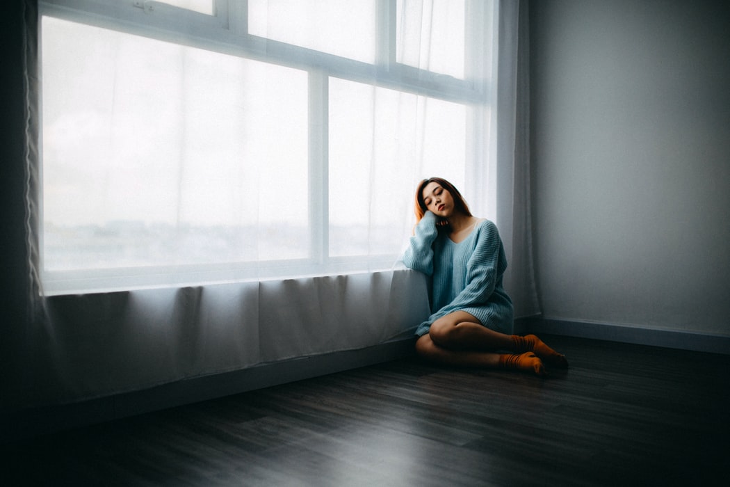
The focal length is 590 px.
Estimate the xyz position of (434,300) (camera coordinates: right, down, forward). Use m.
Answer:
(0.35, 0.28, 2.94)

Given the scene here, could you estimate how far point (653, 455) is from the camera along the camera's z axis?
1.59m

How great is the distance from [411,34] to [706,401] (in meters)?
2.00

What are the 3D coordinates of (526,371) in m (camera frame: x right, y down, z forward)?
(0.69, 0.54, 2.50)

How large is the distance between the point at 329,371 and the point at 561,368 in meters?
1.05

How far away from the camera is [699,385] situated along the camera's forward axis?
7.75 feet

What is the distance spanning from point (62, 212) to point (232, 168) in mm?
595

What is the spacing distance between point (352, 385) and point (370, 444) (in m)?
0.70

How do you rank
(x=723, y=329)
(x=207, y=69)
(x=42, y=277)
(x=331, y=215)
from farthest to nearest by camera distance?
1. (x=723, y=329)
2. (x=331, y=215)
3. (x=207, y=69)
4. (x=42, y=277)

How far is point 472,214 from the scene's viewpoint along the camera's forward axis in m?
3.24

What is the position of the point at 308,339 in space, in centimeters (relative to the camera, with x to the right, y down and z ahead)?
(-23, 40, 244)

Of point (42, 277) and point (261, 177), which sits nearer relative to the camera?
point (42, 277)

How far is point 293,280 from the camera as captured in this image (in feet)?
7.77

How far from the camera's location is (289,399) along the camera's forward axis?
2160 mm

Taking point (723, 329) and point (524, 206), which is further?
point (524, 206)

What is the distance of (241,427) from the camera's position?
6.03 ft

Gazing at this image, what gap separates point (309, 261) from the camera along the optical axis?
246 centimetres

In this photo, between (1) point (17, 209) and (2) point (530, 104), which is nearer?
(1) point (17, 209)

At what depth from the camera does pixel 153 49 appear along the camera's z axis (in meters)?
1.96

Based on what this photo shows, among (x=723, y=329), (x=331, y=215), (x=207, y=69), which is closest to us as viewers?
(x=207, y=69)

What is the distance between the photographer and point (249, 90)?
2.20m

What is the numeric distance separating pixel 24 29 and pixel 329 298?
144cm

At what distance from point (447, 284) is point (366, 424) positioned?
1.18m
